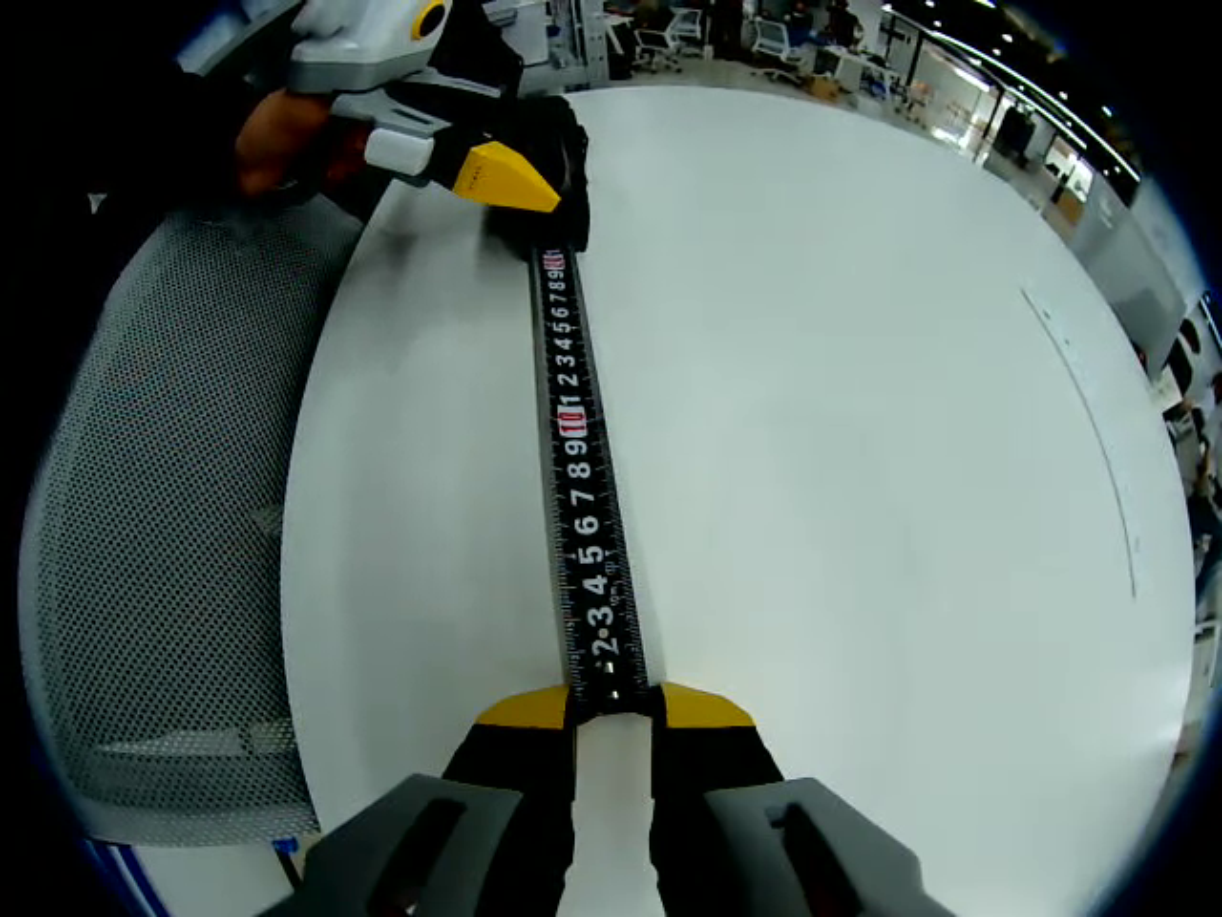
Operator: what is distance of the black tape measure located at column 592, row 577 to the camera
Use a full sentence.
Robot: Relative to the camera, the black tape measure located at column 592, row 577 sits at a depth of 12cm.
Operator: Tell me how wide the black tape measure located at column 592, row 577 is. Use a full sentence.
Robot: For the black tape measure located at column 592, row 577, the width is 2cm.
